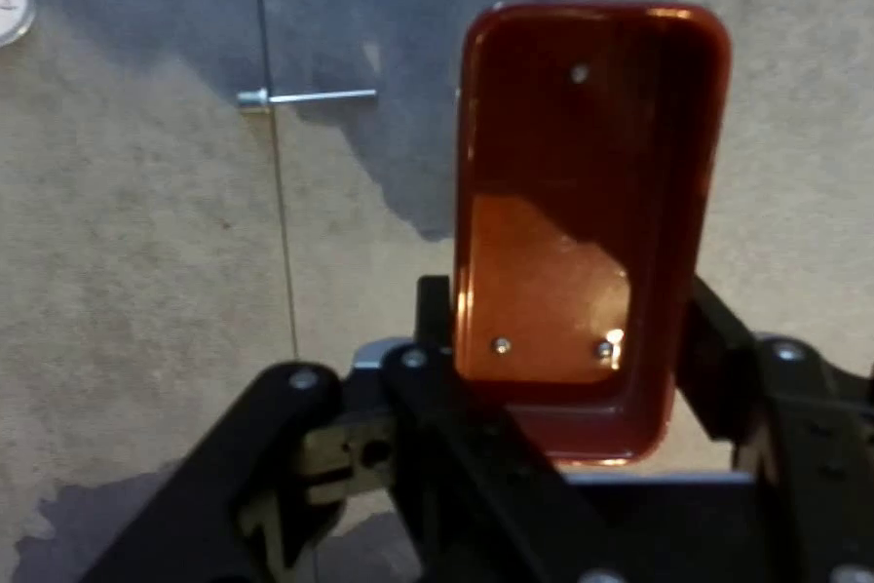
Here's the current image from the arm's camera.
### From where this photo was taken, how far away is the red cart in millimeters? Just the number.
141

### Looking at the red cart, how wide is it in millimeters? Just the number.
48

